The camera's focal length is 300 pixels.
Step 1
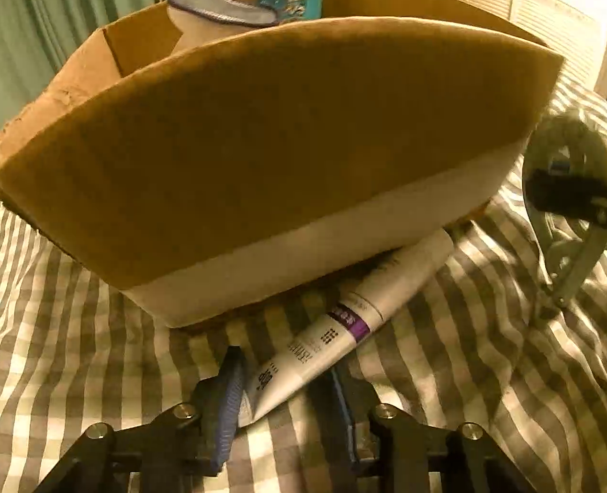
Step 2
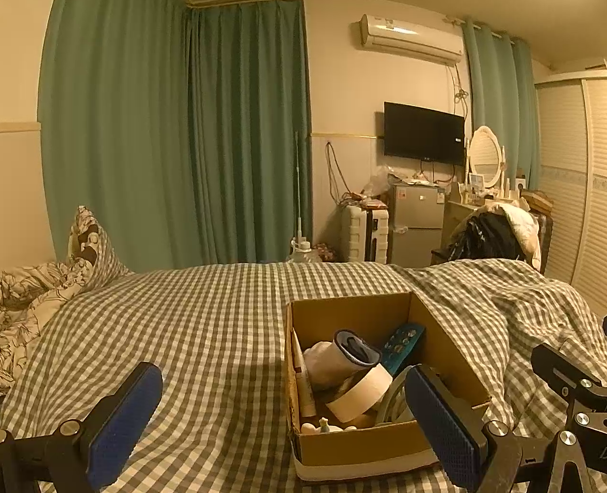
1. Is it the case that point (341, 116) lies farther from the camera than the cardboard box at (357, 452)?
Yes.
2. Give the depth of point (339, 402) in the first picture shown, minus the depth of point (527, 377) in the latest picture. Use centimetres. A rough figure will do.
-24 centimeters.
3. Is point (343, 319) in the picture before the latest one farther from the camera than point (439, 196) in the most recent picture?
No.
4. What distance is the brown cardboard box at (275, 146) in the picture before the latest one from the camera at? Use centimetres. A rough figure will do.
6 centimeters.
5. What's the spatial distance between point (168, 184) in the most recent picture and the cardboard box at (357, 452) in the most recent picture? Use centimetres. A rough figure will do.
184 centimeters.
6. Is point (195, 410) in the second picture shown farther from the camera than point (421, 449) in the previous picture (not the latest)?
Yes.
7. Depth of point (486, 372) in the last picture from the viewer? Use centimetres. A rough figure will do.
37 centimeters.
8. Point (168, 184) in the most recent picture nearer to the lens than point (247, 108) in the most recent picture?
Yes.
